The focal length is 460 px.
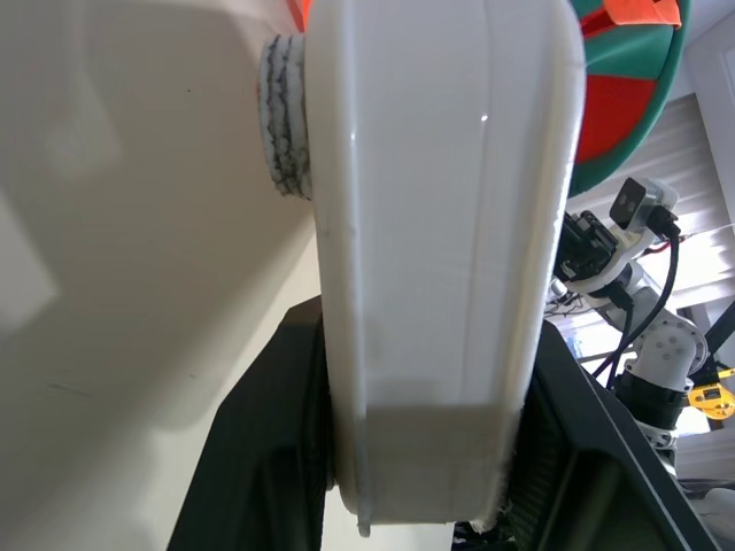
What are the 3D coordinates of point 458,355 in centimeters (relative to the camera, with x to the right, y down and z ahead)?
(1.2, 1.0, 6.0)

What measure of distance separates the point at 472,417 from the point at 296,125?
47mm

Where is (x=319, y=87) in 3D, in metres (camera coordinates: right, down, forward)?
(-0.006, -0.023, 0.055)

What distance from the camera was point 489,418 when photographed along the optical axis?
0.208ft

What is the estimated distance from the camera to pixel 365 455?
67mm

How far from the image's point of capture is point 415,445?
66 millimetres

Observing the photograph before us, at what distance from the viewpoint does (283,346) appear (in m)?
0.071

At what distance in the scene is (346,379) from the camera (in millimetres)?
62

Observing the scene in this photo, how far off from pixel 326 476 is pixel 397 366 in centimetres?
2.4

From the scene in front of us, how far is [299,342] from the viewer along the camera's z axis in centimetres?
7.1

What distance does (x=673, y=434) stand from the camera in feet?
1.341

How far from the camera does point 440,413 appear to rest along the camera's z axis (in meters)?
0.063

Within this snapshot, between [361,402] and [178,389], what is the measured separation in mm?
71

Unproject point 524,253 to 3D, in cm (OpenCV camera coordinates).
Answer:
(2.0, -0.3, 5.8)

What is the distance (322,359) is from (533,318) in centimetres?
3.1

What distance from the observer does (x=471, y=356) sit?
60mm
